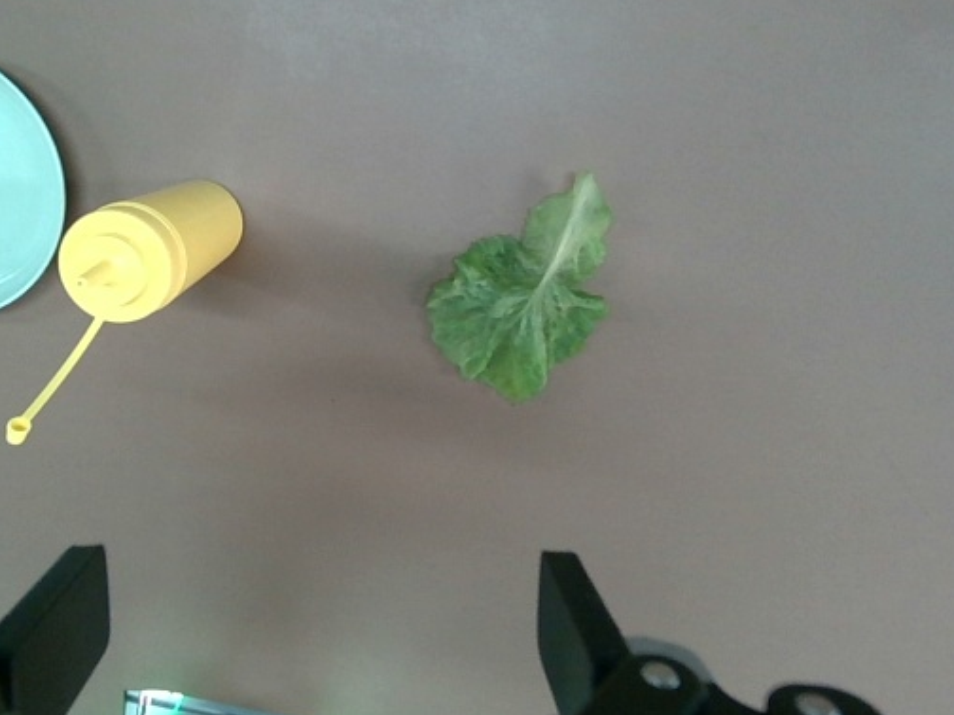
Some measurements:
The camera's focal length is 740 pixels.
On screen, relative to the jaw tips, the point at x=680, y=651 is lower.
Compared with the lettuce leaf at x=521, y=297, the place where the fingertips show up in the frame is lower.
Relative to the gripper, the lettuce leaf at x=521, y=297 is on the right.
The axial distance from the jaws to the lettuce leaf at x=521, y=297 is 36.8 centimetres.
